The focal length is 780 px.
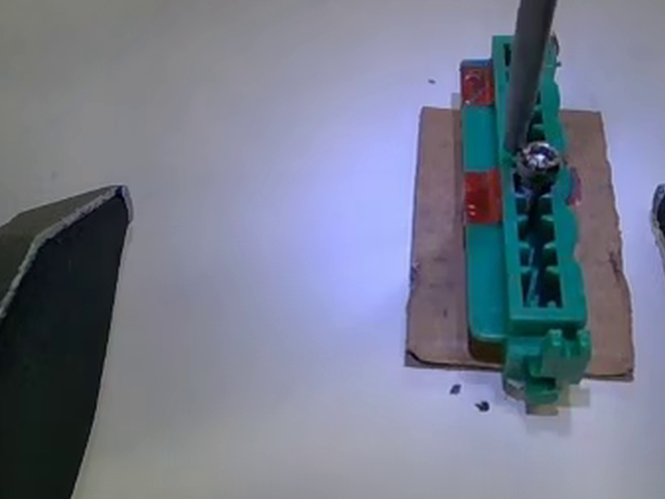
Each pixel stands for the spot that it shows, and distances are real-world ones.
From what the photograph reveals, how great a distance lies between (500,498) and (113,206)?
0.189 feet

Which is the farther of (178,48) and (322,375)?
(178,48)

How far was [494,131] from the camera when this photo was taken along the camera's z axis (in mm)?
97

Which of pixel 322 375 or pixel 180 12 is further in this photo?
pixel 180 12

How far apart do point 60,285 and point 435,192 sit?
0.161ft

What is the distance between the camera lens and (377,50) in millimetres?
121

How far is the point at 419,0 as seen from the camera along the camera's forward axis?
0.411 feet

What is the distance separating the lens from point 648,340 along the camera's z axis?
0.095m

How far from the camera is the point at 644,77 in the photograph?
0.114 metres

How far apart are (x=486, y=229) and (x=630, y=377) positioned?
0.024m

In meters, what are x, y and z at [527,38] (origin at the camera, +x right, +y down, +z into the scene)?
(0.018, -0.020, 0.071)

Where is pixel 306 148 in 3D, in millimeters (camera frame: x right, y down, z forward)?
(-4, -15, 112)

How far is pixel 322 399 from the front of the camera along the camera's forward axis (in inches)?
3.73

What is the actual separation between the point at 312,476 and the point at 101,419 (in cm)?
2.6

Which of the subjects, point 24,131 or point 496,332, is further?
point 24,131

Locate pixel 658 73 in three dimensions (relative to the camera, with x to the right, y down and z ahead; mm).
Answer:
(49, -26, 114)

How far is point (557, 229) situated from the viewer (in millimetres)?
86

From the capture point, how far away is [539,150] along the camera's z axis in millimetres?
89

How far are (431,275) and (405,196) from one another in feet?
0.044

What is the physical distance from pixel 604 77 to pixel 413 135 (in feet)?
0.101

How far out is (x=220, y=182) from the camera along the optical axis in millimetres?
111
